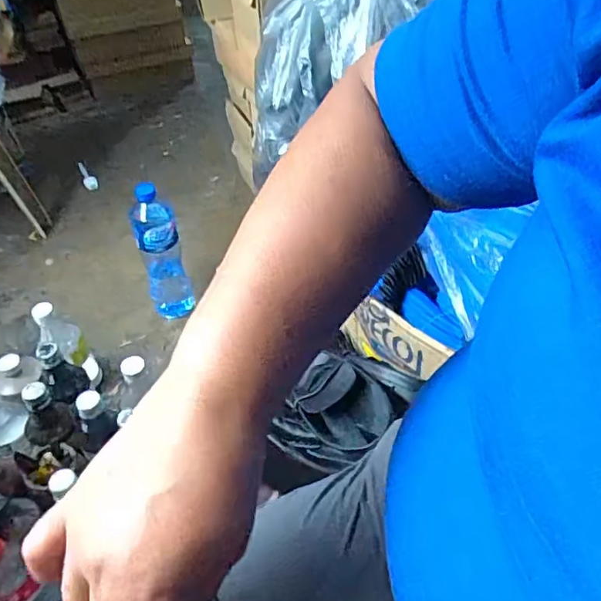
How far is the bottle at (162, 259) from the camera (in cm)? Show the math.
Opposite edges: (142, 182), (179, 319)
Actual size: about 25.5 cm
Apparent size = sqrt((179 - 142)^2 + (319 - 182)^2) = 142 px
Focal length: about 560 px
Distance = focal length * actual size / apparent size = 560 * 25.5 / 142 = 100.6 cm
